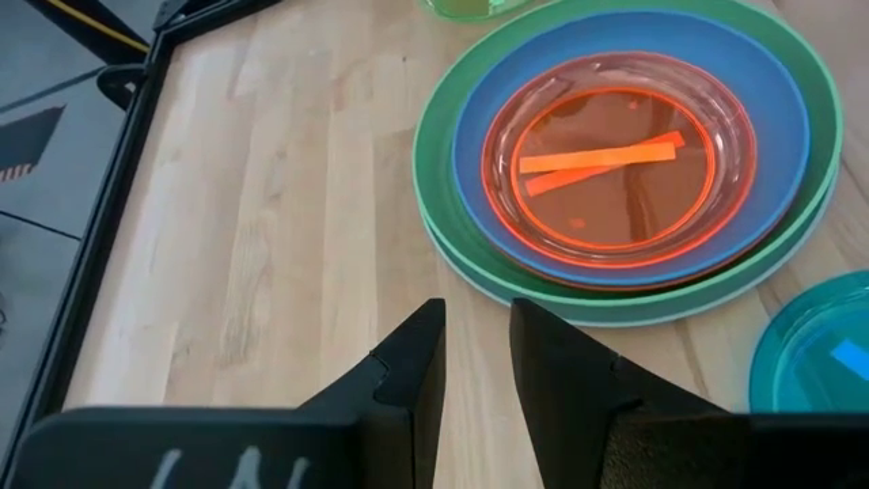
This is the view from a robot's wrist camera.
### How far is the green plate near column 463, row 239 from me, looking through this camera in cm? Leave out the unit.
27.6

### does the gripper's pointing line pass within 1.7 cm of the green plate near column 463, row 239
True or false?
false

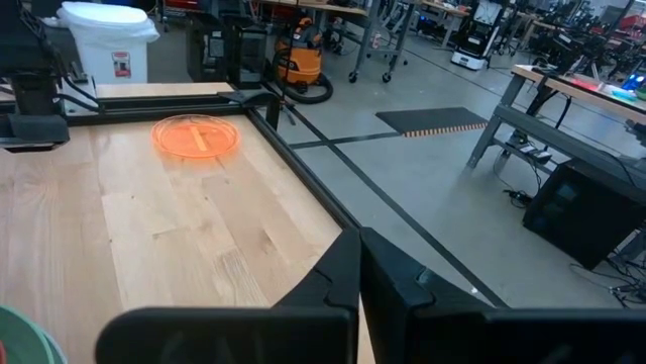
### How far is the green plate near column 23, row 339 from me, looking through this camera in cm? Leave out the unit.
26.2

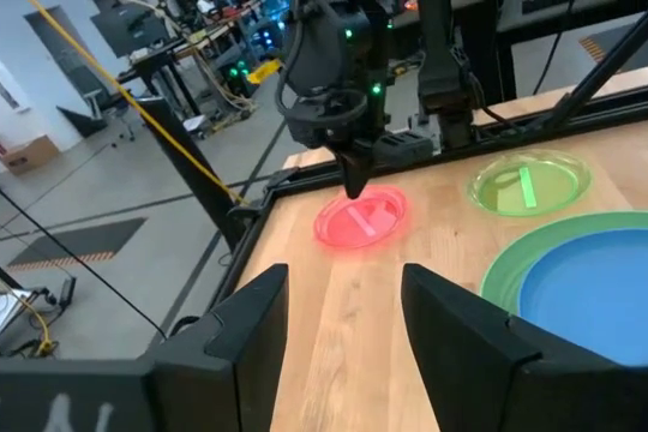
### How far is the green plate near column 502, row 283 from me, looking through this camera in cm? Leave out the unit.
40.1

